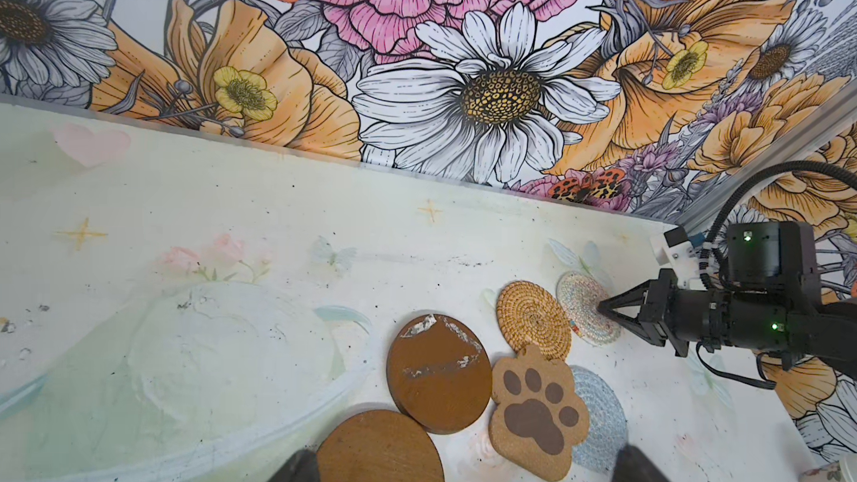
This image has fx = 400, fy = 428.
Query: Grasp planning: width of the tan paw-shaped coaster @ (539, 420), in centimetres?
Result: I'd say 11.5 centimetres.
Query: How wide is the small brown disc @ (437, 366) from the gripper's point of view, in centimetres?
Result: Somewhere near 11.0 centimetres.
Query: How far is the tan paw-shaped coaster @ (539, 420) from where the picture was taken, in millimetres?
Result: Depth: 412 millimetres.
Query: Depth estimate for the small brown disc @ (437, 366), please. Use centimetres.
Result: That's 39.0 centimetres.
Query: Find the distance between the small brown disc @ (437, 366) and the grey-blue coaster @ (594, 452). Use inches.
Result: Best guess: 7.8 inches.
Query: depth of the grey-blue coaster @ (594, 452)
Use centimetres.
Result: It's 43.0 centimetres away.
